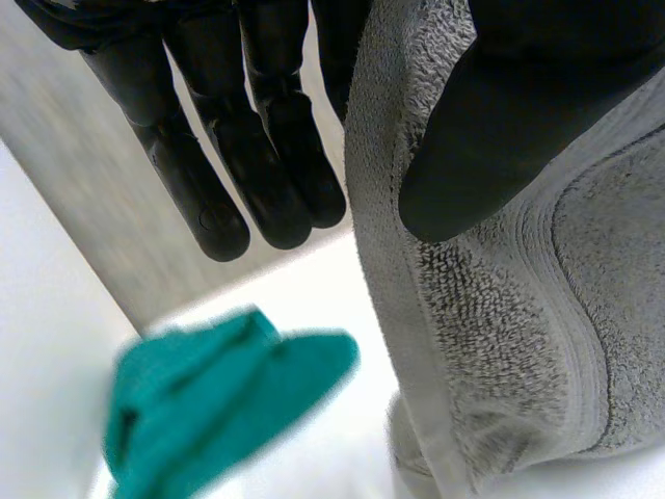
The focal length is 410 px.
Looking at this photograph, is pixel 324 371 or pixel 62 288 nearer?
pixel 324 371

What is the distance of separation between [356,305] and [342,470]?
0.25 meters

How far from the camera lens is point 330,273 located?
69.0 cm

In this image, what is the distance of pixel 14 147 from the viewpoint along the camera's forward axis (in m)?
0.65

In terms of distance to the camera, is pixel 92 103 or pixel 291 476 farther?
pixel 92 103

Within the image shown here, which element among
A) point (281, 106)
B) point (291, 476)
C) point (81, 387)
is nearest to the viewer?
point (281, 106)

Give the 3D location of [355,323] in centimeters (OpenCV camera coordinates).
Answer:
(2.9, 9.3, 53.5)

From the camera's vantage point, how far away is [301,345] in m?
0.49

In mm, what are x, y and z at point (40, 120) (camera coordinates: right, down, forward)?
(-467, -212, 643)

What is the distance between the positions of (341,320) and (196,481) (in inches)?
9.89

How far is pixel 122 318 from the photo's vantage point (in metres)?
0.76

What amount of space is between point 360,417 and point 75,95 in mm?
642

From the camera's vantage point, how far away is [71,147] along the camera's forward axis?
2.185 feet

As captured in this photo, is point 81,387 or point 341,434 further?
point 81,387

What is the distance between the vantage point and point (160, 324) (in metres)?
0.80

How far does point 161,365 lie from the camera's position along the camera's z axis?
1.706 ft

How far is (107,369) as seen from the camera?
626 millimetres

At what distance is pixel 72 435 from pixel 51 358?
0.333 ft

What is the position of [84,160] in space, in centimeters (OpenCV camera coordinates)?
(-41.7, -15.5, 67.8)

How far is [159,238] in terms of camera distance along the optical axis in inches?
29.55

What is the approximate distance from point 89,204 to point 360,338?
538mm

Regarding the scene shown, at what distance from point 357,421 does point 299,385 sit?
8.1 centimetres

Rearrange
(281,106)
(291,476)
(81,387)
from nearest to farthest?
1. (281,106)
2. (291,476)
3. (81,387)
